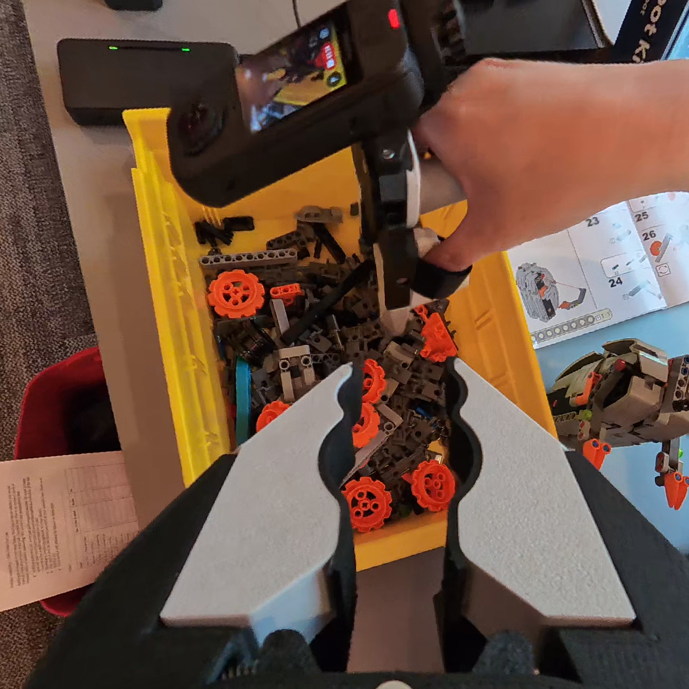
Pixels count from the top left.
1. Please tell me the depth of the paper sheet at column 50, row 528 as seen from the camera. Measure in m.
The depth is 0.732 metres.
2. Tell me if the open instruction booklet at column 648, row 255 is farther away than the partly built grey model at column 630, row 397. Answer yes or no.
yes
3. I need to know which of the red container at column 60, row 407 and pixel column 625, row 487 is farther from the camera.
It's the red container at column 60, row 407.
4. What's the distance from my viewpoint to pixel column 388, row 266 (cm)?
I'd say 23.5 centimetres.
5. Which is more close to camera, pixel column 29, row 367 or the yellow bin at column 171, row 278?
The yellow bin at column 171, row 278.
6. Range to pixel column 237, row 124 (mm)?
Pixel column 237, row 124 sits about 200 millimetres away.
